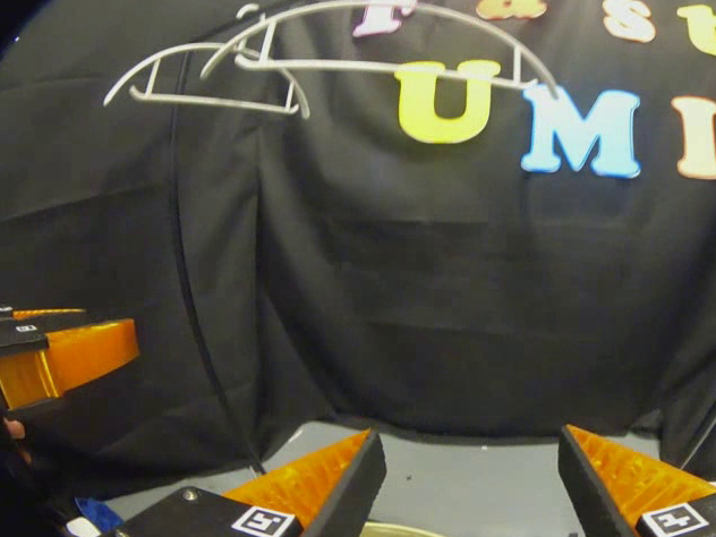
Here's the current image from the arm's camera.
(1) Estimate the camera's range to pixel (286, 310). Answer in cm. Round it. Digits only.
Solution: 126
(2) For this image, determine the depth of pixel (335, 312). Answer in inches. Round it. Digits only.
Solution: 47
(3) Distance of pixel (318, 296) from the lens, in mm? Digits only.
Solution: 1186
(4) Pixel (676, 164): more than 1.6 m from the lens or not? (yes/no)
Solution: No
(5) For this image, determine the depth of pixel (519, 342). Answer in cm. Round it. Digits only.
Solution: 97
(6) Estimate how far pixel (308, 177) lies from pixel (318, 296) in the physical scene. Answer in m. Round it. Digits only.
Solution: 0.43
